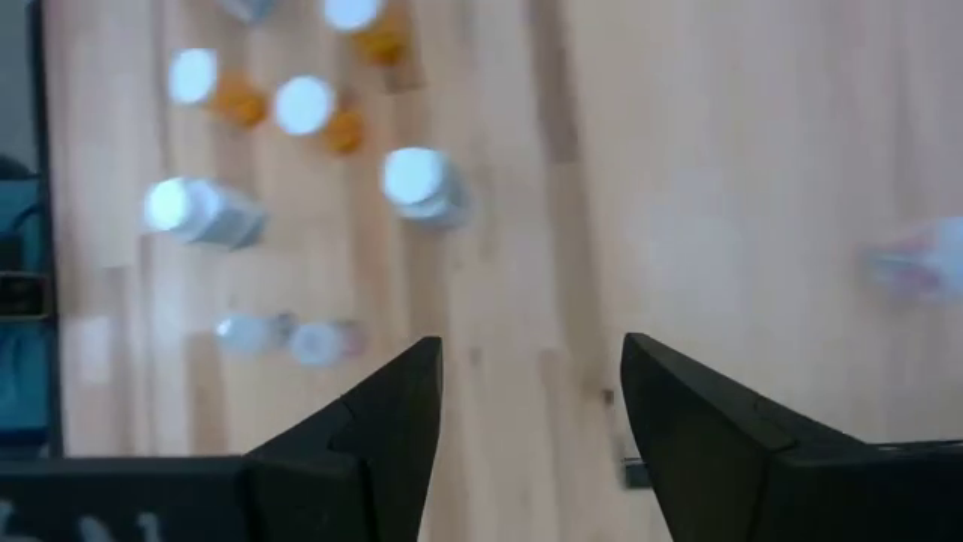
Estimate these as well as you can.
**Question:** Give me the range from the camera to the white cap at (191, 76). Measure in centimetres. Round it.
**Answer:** 38 centimetres

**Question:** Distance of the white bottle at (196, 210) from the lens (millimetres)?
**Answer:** 366 millimetres

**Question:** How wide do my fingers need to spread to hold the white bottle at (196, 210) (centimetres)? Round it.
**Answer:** 5 centimetres

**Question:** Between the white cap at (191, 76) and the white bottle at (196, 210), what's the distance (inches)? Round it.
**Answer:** 4 inches

